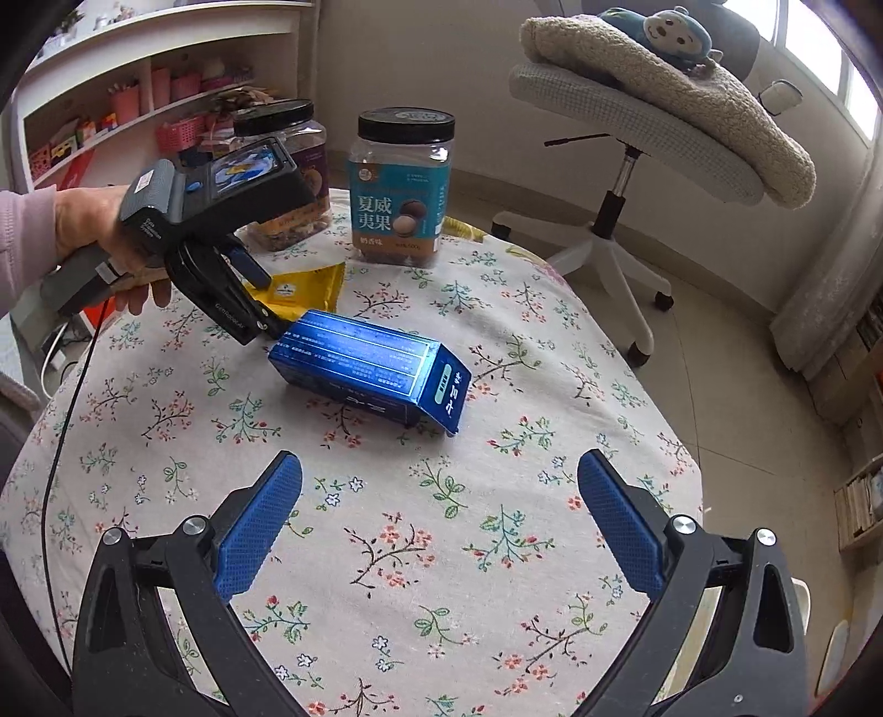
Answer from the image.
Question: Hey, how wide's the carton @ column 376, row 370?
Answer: 0.057 m

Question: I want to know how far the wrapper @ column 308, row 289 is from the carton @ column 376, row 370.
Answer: 0.129 m

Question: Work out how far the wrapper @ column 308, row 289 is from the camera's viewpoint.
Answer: 0.289 m

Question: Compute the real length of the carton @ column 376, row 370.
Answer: 0.140 m

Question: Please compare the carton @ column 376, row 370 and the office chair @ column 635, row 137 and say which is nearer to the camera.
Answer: the carton

